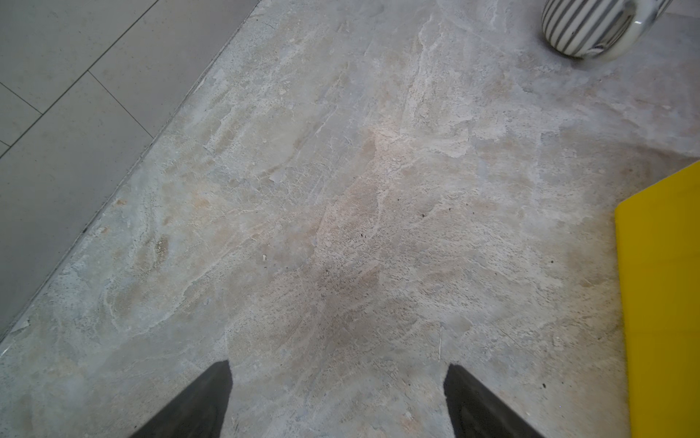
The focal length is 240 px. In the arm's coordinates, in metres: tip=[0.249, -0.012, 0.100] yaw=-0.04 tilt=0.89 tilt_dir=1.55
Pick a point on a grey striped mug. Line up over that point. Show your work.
Grey striped mug: at (587, 28)
Spot straight below the gripper: (342, 357)
Offset right in the image ≈ 0.250 m
Offset up in the image ≈ 0.280 m
Image right, in the arm's axes = (cos(yaw), sin(yaw)) = (cos(-0.04), sin(-0.04)) = (0.999, -0.040)
Image up, in the arm's axes = (-sin(yaw), cos(yaw)) = (0.040, 0.999)
Move = offset right × image right + offset up × image up = 0.250 × (0.999, -0.040) + 0.280 × (0.040, 0.999) = (0.261, 0.270) m
Target = tip + move = (0.249, -0.012) + (0.261, 0.270) = (0.510, 0.258) m
Distance to move = √(0.261² + 0.270²) = 0.376 m
Lined up before the move (within 0.02 m)? 0.376 ≥ 0.02, so no
